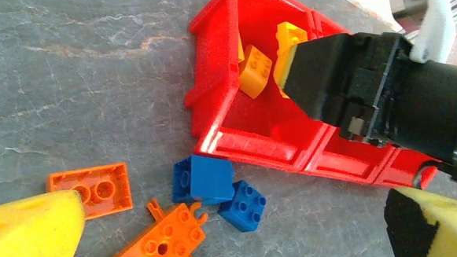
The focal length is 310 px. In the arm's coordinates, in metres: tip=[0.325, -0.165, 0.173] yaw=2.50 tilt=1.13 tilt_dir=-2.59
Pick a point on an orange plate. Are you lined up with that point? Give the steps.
Orange plate: pixel (103, 188)
Going straight down, the gripper lands at: (86, 244)
Offset right in the image: about 0.000 m
Offset up in the image: about 0.034 m
Image right, in the arm's axes = (cos(yaw), sin(yaw)) = (cos(2.50), sin(2.50)) = (-0.801, 0.598)
Image up, in the arm's axes = (-sin(yaw), cos(yaw)) = (-0.598, -0.801)
Move = offset right * image right + offset up * image up = 0.000 * (-0.801, 0.598) + 0.034 * (-0.598, -0.801) = (-0.020, -0.027) m
New position = tip + move = (0.325, -0.165) + (-0.020, -0.027) = (0.305, -0.192) m
Distance to move = sqrt((-0.020)^2 + (-0.027)^2) = 0.034 m
Lined up (within 0.02 m)? 0.034 >= 0.02, so no
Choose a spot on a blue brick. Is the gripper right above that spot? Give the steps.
Blue brick: pixel (241, 211)
Going straight down, the gripper lands at: (86, 244)
Offset right in the image: about 0.111 m
Offset up in the image: about 0.028 m
Image right, in the arm's axes = (cos(yaw), sin(yaw)) = (cos(2.50), sin(2.50)) = (-0.801, 0.598)
Image up, in the arm's axes = (-sin(yaw), cos(yaw)) = (-0.598, -0.801)
Move = offset right * image right + offset up * image up = 0.111 * (-0.801, 0.598) + 0.028 * (-0.598, -0.801) = (-0.106, 0.044) m
New position = tip + move = (0.325, -0.165) + (-0.106, 0.044) = (0.219, -0.121) m
Distance to move = sqrt((-0.106)^2 + 0.044^2) = 0.115 m
Lined up (within 0.02 m)? 0.115 >= 0.02, so no
